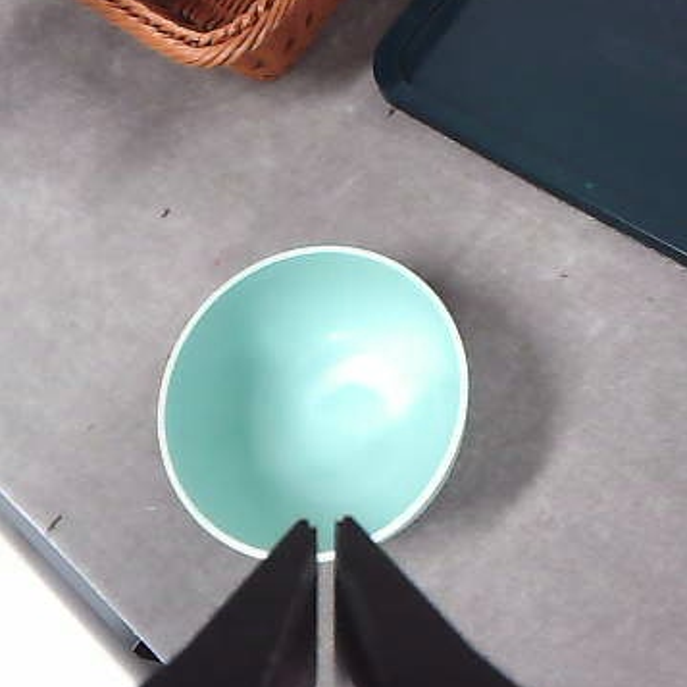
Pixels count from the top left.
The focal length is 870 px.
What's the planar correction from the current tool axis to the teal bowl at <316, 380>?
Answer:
3 mm to the left and 78 mm down
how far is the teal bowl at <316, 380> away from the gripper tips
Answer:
247 mm
